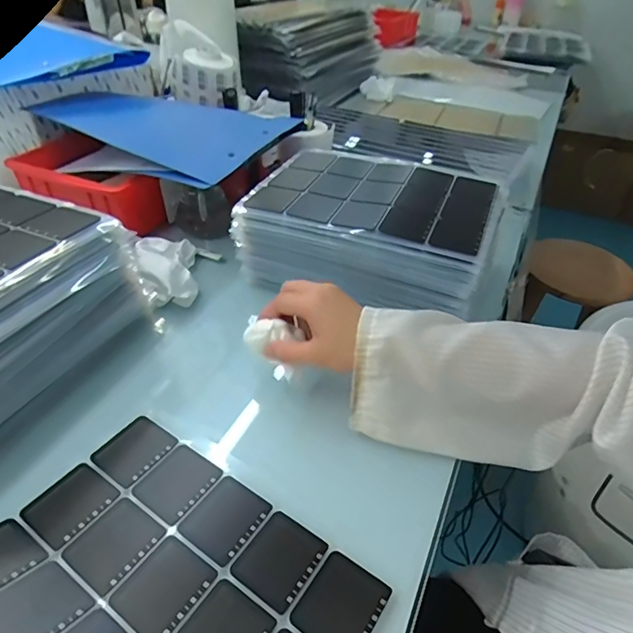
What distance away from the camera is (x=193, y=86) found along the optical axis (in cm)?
83.1

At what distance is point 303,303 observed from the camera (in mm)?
410

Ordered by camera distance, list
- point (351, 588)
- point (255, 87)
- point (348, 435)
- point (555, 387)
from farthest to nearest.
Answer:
point (255, 87) → point (348, 435) → point (555, 387) → point (351, 588)

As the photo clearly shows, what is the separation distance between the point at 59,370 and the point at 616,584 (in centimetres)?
49.6

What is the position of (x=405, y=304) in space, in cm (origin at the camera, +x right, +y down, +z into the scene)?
(9.5, -1.3, 49.1)

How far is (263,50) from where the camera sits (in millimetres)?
1044

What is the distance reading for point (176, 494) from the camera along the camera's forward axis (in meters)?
0.37

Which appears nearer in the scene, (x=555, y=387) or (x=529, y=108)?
(x=555, y=387)

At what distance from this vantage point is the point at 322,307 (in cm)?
40.5

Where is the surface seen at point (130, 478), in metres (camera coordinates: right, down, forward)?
(-0.150, 0.131, 0.381)

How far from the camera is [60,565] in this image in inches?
12.94

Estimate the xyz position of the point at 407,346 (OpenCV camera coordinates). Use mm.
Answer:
(74, 24, 375)

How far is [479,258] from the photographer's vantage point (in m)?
0.45

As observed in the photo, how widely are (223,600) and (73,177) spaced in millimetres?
551

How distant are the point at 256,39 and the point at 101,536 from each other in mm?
1033

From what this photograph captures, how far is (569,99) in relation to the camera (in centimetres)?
210.5

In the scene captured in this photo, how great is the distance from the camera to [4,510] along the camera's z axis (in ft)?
1.32

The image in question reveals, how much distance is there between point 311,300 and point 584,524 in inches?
29.88

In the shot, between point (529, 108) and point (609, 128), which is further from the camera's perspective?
point (609, 128)

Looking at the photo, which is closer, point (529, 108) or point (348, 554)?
point (348, 554)

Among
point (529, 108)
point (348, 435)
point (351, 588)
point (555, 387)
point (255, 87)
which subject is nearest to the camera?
point (351, 588)

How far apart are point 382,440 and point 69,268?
319 mm

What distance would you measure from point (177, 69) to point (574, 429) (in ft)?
2.74
